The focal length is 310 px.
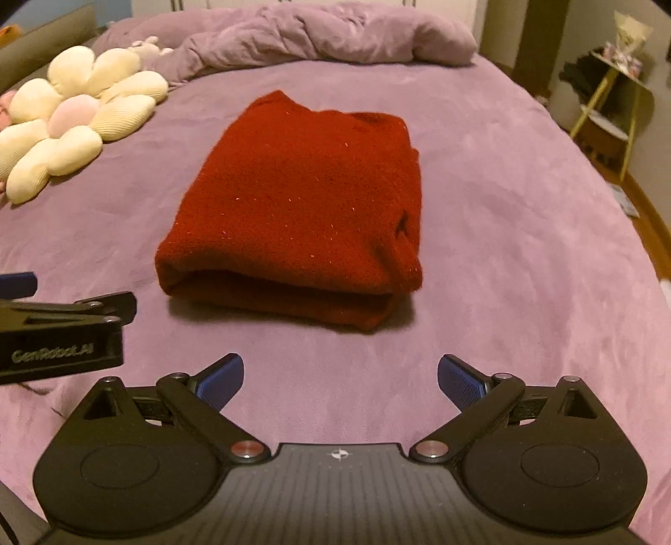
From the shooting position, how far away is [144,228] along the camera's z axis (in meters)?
0.344

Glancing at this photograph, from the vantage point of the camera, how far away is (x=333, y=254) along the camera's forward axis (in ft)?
0.774

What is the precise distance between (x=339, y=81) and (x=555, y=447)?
772 millimetres

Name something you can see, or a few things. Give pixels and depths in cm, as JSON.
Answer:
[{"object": "folded red sweater", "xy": [302, 209], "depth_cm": 24.7}]

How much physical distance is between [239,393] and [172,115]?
0.667 metres

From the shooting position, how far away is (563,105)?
4.915 feet

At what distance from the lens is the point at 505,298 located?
0.273 metres

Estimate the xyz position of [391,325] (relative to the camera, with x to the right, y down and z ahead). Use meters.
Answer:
(0.044, 0.035, 0.262)

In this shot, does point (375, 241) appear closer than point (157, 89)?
Yes

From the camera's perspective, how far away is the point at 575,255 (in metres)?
0.300

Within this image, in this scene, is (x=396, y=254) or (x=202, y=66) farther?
(x=202, y=66)

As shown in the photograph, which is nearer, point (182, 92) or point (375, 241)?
point (375, 241)

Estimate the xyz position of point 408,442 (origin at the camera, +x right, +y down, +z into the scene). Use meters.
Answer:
(0.050, 0.113, 0.200)

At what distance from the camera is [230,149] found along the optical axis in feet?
0.925

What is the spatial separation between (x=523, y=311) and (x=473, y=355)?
0.075m

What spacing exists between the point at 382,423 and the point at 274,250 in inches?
5.91

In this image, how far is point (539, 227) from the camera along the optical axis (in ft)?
1.086

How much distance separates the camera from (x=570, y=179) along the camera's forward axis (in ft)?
1.305
